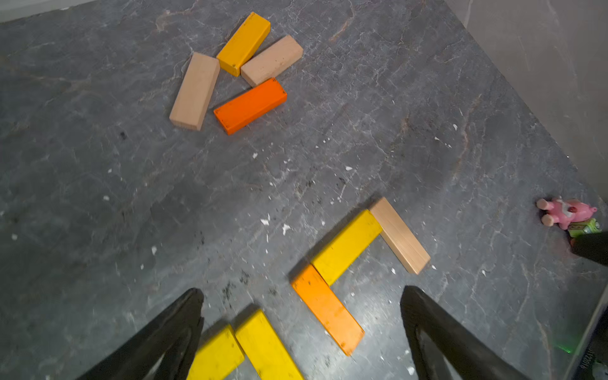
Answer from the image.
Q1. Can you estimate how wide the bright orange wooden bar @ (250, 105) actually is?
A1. My estimate is 3.4 centimeters.

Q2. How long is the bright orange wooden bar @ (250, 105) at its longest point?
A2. 9.0 centimeters end to end.

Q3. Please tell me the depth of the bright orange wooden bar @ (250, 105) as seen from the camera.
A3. The depth is 26.0 centimeters.

